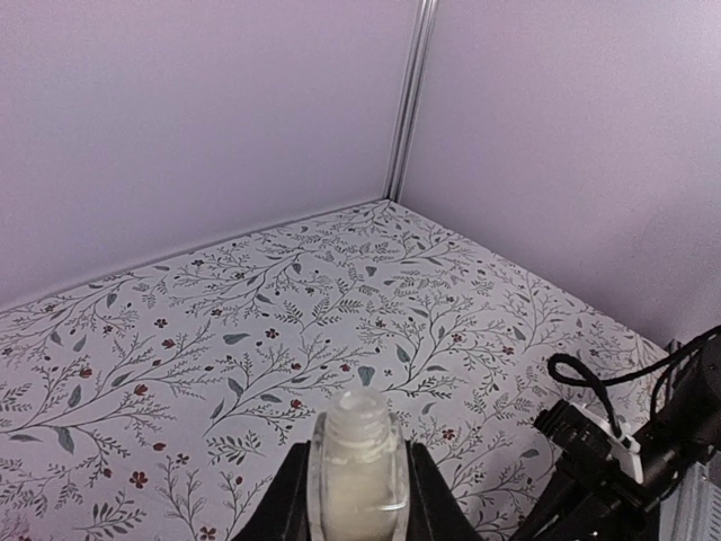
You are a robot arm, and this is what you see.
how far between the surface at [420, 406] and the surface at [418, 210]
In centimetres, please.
Just about 61.5cm.
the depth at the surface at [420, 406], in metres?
It's 0.392m away.
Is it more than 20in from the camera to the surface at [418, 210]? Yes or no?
Yes
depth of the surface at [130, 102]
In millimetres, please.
It's roughly 425mm from the lens.
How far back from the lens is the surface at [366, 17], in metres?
0.641m.
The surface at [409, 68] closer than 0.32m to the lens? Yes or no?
No
